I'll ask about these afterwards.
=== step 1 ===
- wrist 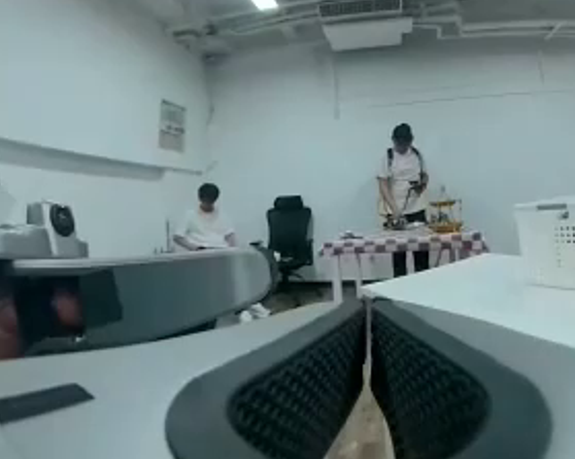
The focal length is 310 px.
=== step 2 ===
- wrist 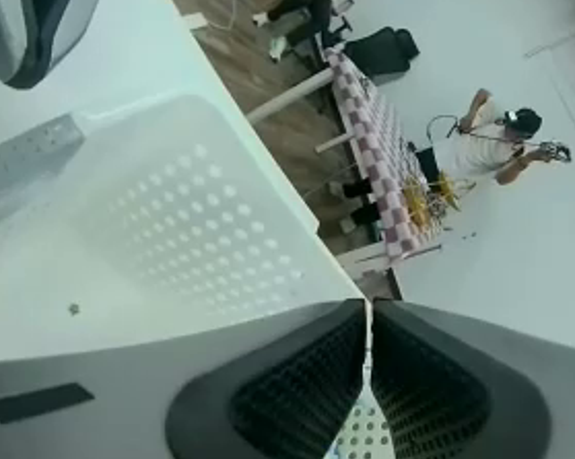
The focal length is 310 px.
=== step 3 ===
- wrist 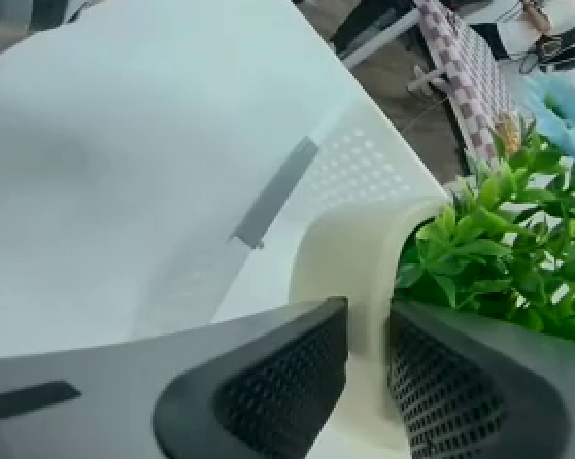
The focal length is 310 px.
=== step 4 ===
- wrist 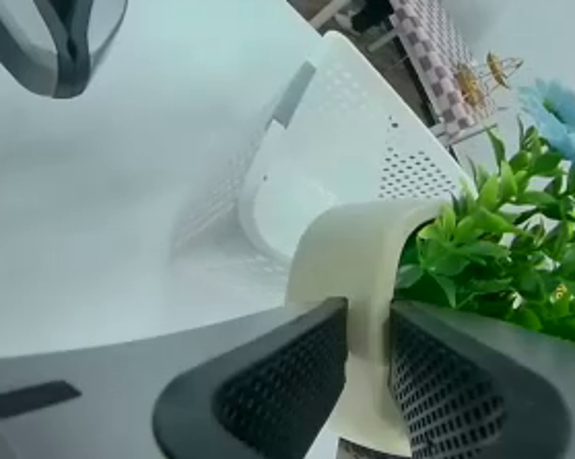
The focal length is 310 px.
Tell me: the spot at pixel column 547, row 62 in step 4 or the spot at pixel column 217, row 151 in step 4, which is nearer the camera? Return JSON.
{"value": "spot at pixel column 217, row 151 in step 4"}
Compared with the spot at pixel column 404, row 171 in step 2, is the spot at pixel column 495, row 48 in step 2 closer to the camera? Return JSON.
{"value": false}
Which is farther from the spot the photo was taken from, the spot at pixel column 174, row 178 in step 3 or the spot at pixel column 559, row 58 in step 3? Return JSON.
{"value": "spot at pixel column 559, row 58 in step 3"}
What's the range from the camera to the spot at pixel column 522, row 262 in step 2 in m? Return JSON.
{"value_m": 2.16}
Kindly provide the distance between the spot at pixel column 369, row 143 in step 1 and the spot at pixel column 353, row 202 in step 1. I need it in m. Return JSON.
{"value_m": 0.71}
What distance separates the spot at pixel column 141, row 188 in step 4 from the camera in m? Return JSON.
{"value_m": 0.36}
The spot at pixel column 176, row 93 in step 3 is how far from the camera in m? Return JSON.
{"value_m": 0.37}
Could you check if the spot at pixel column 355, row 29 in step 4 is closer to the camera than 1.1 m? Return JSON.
{"value": false}
